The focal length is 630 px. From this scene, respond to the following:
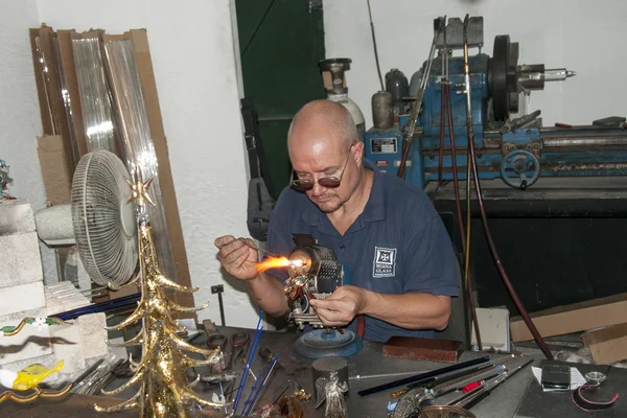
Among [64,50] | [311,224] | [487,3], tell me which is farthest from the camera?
[487,3]

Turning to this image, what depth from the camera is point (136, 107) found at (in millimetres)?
3543

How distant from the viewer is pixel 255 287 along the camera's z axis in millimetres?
2537

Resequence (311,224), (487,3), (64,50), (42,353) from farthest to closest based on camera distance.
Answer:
(487,3) > (64,50) > (311,224) > (42,353)

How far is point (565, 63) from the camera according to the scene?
4.81 metres

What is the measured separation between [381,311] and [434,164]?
6.40ft

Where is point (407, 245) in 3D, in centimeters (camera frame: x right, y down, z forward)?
(37, 14, 249)

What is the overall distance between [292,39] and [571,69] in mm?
2163

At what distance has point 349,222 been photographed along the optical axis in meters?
2.61

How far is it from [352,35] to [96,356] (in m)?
3.82

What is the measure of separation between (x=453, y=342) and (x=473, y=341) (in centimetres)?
190

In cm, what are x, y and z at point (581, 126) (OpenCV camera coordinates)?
(167, -51, 394)

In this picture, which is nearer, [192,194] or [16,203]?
[16,203]

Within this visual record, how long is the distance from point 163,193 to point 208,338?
1654 millimetres

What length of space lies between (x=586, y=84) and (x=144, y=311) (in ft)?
14.6

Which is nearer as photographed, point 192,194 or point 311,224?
point 311,224

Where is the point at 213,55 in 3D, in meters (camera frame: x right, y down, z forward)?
(-0.58, -0.88, 3.65)

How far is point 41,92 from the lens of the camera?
345 centimetres

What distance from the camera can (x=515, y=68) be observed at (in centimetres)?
376

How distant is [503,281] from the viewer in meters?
4.18

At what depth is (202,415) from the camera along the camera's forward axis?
43.1 inches

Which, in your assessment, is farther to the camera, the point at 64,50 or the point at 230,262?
the point at 64,50

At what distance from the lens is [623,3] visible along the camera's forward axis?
181 inches
